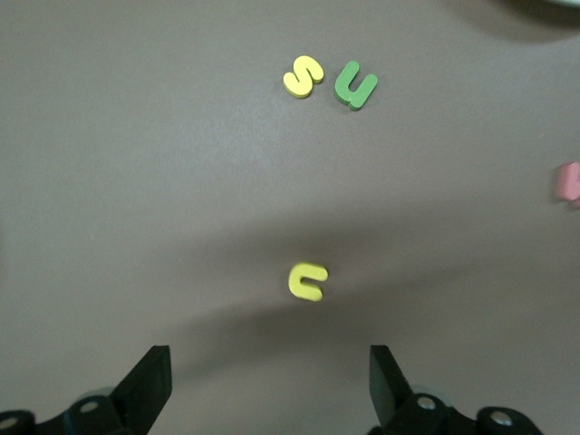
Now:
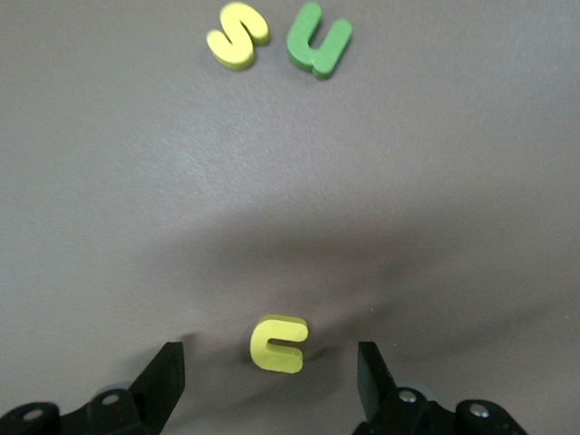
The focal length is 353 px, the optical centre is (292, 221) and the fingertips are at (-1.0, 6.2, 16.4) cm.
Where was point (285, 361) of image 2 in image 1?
[310, 292]
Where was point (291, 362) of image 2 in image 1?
[314, 293]
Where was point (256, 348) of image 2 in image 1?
[292, 282]
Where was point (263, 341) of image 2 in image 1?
[298, 278]
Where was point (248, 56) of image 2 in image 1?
[308, 91]
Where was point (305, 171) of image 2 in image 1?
[335, 170]
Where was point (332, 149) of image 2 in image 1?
[355, 156]
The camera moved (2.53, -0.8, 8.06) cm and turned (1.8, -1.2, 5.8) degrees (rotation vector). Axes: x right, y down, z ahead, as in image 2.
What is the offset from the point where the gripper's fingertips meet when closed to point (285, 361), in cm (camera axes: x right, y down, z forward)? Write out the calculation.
Same point in image 1: (310, 292)
Lens distortion: small
Without the rotation = (310, 292) rotated by (-1.8, 1.2, -5.8) degrees = (325, 301)
Shift in y = 301 - 361 = -60 px
Pixels from centre = 301 - 221 = 80 px
Depth = (focal length * move down - pixels from centre * move ahead) / shift = (353 * (-0.8) - 80 * 8.06) / (-60) = (-282.4 - 644.8) / (-60) = -927.2 / (-60) = 15.5 cm
Right of the camera = (x - centre x) * depth / focal length = (285 - 292) * 15.5 / 353 = -0.3 cm
Down from the camera = (y - centre y) * depth / focal length = (361 - 221) * 15.5 / 353 = 6.1 cm
From the fingertips = (right, down, depth) - fingertips = (-0.3, 6.1, 15.5) - (-1.0, 6.2, 16.4) = (0.7, -0.1, -0.9) cm
Between the fingers? yes
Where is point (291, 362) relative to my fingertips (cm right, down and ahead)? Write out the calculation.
Same point in image 1: (314, 293)
Lens distortion: small
Without the rotation = (314, 293) rotated by (-1.8, 1.2, -5.8) degrees = (329, 302)
Shift in y = 302 - 362 = -60 px
Pixels from centre = 302 - 221 = 81 px
Depth = (focal length * move down - pixels from centre * move ahead) / shift = (353 * (-0.8) - 81 * 8.06) / (-60) = (-282.4 - 652.86) / (-60) = -935.26 / (-60) = 15.6 cm
Right of the camera = (x - centre x) * depth / focal length = (291 - 292) * 15.6 / 353 = 0.0 cm
Down from the camera = (y - centre y) * depth / focal length = (362 - 221) * 15.6 / 353 = 6.2 cm
From the fingertips = (right, down, depth) - fingertips = (0.0, 6.2, 15.6) - (-1.0, 6.2, 16.4) = (1.0, 0.0, -0.8) cm
Between the fingers? yes
